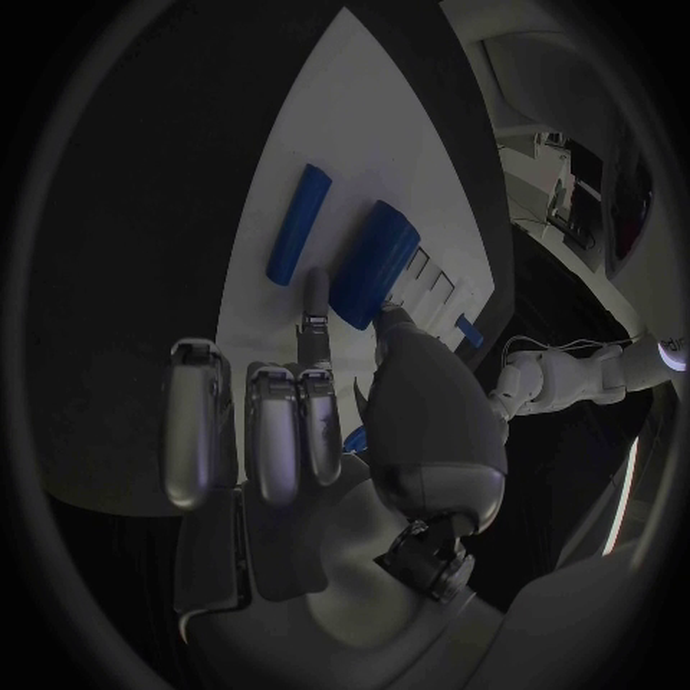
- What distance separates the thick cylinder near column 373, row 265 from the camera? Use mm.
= 107
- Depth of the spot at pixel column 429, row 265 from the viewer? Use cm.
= 14.9
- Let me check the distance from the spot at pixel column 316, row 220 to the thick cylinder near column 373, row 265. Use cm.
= 3.9
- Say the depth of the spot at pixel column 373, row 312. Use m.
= 0.116
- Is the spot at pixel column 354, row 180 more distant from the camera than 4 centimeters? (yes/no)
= yes
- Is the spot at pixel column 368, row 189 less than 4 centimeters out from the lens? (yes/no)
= no
